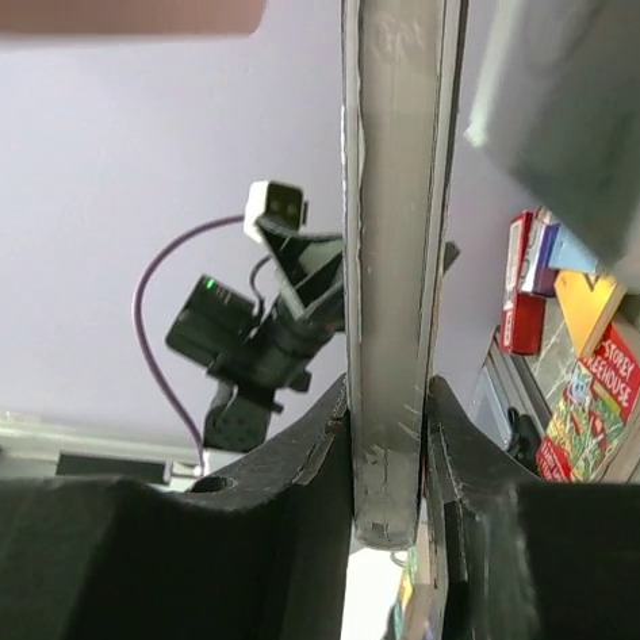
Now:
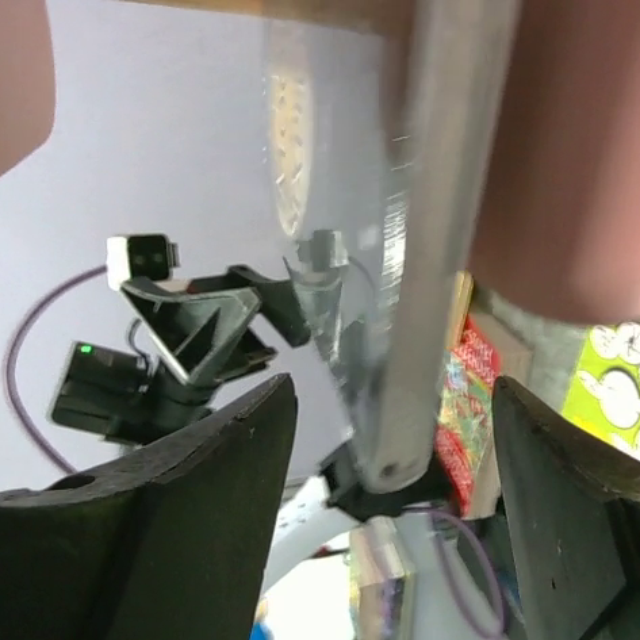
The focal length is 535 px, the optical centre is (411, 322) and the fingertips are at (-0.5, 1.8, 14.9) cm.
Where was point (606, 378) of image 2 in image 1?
out of view
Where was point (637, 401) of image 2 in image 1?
out of view
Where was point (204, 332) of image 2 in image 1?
[327, 269]
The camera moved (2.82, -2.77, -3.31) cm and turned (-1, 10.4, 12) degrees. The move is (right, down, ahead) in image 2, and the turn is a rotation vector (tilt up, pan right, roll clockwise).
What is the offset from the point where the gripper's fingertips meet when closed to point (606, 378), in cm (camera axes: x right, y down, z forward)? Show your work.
Same point in image 1: out of view, so can't triangulate
Depth by eye ≈ 35.1 cm
Right of the camera = (x − centre x) × depth ÷ focal length = (606 − 411) × 35.1 ÷ 535 = 12.8 cm
Down from the camera = (y − centre y) × depth ÷ focal length = (378 − 322) × 35.1 ÷ 535 = 3.7 cm
From the fingertips = (right, down, depth) − fingertips = (12.8, 3.7, 35.1) − (-0.5, 1.8, 14.9) = (13.3, 1.9, 20.2) cm
Would the fingertips close on that exact spot? no
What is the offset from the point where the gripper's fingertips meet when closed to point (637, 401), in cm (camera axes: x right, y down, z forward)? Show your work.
Same point in image 1: out of view, so can't triangulate
Depth by eye ≈ 32.4 cm
Right of the camera ≈ 13.9 cm
Down from the camera ≈ 4.8 cm
From the fingertips = (right, down, depth) − fingertips = (13.9, 4.8, 32.4) − (-0.5, 1.8, 14.9) = (14.4, 3.0, 17.5) cm
Would the fingertips close on that exact spot? no
